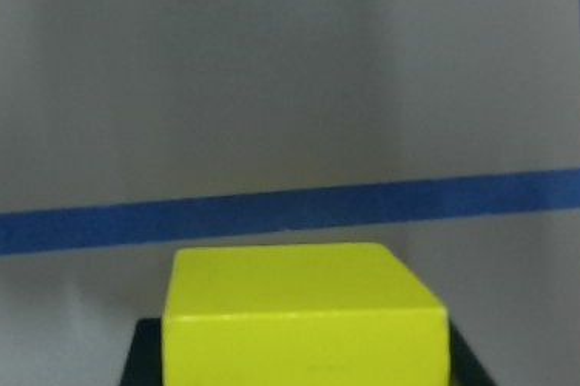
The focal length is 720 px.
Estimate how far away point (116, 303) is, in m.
0.170
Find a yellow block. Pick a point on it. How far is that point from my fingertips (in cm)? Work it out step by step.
Where the fingertips would meet: pixel (292, 355), depth: about 16.0 cm
Yellow block: pixel (306, 351), depth: about 12.3 cm
Forward = object depth - fingertip depth = 12.3 - 16.0 = -3.7 cm
Right of the fingertips: about -0.1 cm
Down from the fingertips: about -1.4 cm
Straight-line distance = sqrt(forward^2 + right^2 + down^2) = sqrt((-3.7)^2 + (-0.1)^2 + (-1.4)^2) = 4.0 cm
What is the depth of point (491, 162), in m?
0.174
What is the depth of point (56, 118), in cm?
16.8
